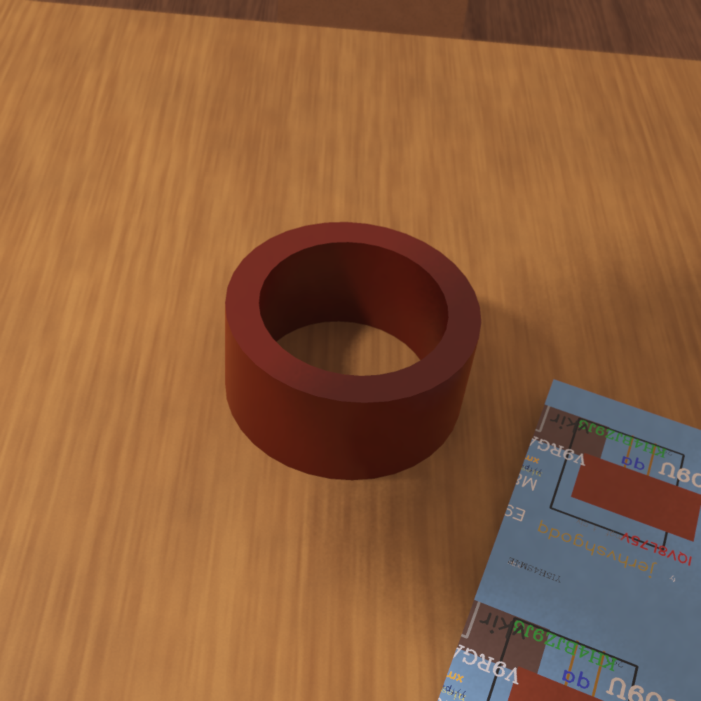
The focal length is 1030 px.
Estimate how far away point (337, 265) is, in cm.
44.8
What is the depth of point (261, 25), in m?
0.65
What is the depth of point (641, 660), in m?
0.36
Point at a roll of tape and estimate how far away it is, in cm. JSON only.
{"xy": [336, 406], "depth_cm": 38.0}
